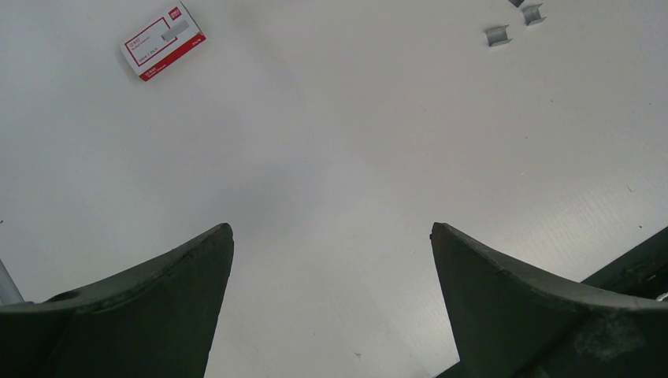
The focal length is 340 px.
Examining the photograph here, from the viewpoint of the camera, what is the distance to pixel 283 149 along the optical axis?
0.299 m

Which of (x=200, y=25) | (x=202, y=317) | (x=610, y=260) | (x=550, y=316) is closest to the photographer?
(x=550, y=316)

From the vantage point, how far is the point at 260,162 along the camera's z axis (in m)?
0.300

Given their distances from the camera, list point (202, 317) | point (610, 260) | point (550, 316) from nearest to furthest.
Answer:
point (550, 316) → point (202, 317) → point (610, 260)

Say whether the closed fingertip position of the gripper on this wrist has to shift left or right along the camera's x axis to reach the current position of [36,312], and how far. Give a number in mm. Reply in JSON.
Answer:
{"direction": "left", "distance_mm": 45}

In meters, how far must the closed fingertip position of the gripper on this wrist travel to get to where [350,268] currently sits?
0.149

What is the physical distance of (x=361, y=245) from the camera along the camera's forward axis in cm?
29.0

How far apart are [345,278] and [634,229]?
0.240 meters

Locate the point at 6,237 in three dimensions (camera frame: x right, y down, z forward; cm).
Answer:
(-31.0, 4.3, 31.6)

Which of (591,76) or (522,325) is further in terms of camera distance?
(591,76)

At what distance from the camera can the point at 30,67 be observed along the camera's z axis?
1.051 ft

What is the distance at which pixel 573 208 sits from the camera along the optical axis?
0.912 ft

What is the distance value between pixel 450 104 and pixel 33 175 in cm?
38.8

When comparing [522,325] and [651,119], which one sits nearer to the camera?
[522,325]

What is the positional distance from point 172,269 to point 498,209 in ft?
0.857

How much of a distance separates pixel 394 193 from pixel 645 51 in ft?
0.781

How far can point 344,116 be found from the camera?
296mm

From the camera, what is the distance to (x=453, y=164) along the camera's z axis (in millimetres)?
287

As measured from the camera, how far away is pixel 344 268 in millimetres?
291

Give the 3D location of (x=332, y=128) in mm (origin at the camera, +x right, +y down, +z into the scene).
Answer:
(-4, -55, 296)

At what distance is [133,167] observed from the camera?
12.16 inches

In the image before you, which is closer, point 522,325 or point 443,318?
point 522,325

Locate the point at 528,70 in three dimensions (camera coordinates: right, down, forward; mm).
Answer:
(162, -103, 285)

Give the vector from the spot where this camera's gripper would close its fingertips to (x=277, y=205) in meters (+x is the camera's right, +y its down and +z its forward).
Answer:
(-0.050, -0.006, 0.148)

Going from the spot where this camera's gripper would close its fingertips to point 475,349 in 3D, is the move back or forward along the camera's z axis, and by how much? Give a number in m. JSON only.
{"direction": "back", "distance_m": 0.045}

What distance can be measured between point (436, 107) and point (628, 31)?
169 millimetres

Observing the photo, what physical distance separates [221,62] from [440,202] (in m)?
0.230
